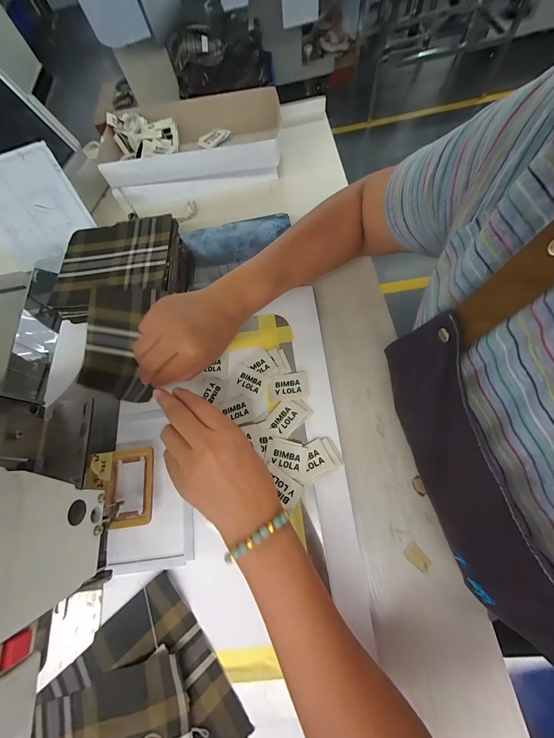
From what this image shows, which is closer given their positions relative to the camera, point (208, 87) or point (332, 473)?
point (332, 473)

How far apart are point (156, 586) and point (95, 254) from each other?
44.4 cm

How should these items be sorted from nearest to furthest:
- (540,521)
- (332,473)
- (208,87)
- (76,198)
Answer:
1. (540,521)
2. (332,473)
3. (76,198)
4. (208,87)

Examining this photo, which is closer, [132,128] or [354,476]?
[354,476]

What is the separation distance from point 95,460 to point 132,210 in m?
0.439

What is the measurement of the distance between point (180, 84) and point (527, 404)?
94.29 inches

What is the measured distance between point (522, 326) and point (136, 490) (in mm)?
398

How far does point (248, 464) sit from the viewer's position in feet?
0.722

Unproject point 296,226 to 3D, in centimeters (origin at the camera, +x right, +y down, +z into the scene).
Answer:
(2.4, -17.6, 31.8)

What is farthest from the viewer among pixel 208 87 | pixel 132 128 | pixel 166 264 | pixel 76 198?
pixel 208 87

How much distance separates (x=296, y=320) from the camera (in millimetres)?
358

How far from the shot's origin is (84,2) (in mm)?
1487

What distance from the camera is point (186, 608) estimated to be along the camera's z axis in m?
0.262

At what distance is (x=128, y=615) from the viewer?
0.863 feet

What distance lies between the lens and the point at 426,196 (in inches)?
9.41

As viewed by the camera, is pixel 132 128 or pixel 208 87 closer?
pixel 132 128

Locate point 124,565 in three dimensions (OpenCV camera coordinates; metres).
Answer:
(-0.166, 0.215, 0.282)

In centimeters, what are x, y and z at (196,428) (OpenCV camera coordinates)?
(-6.9, 5.1, 22.1)

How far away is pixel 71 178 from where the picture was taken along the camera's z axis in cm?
49.3

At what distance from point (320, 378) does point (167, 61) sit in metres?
2.681

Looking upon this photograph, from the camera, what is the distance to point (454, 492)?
22.1cm

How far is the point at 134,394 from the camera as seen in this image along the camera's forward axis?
0.317m

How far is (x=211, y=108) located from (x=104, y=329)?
1.551ft
